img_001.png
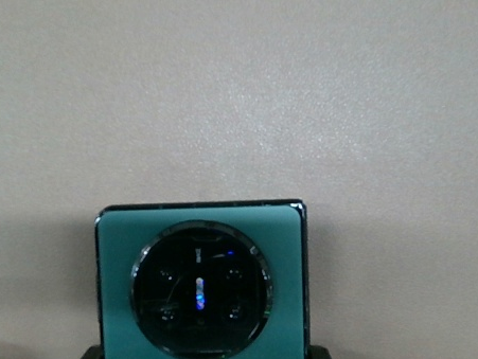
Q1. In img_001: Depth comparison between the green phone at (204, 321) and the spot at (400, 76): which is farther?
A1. I'd go with the spot at (400, 76).

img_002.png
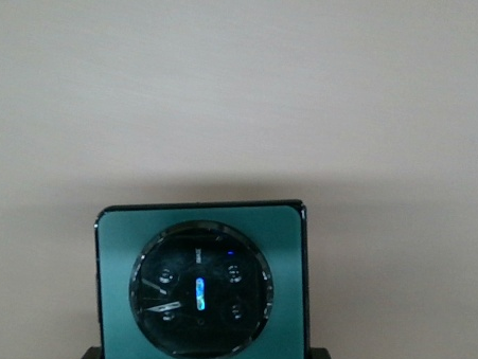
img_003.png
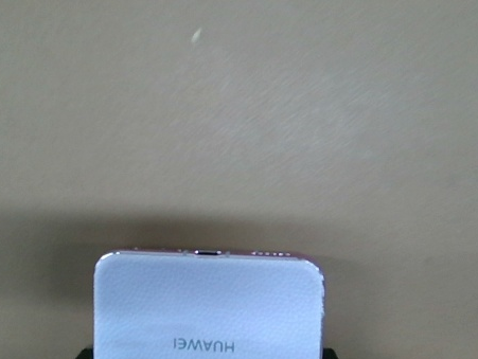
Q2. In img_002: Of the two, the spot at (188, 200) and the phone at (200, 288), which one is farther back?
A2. The spot at (188, 200) is the farther one.

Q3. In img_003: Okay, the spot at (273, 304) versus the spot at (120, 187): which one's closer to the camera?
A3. Looks like the spot at (273, 304).

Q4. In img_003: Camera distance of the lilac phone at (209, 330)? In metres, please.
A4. The camera is 0.122 meters from the lilac phone at (209, 330).

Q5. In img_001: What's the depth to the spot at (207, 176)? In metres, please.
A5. Estimated at 0.145 meters.

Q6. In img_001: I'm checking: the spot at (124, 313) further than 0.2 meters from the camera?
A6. Nope.

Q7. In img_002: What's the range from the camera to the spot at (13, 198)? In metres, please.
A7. Somewhere near 0.208 meters.

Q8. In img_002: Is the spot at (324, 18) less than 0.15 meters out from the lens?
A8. Nope.

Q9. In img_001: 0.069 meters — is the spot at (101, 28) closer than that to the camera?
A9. Nope.

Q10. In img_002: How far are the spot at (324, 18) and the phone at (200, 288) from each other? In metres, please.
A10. About 0.146 meters apart.

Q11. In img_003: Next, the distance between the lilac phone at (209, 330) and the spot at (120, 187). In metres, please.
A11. About 0.060 meters, straight-line.

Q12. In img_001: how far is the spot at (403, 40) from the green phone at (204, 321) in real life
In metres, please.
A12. It comes to 0.116 meters.

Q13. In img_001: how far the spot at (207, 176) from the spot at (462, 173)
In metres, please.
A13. I get 0.090 meters.

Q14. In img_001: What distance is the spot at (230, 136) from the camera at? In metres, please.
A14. 0.145 meters or so.

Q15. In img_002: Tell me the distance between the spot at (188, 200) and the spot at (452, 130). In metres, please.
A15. 0.139 meters or so.

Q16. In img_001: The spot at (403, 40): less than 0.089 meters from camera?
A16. Nope.

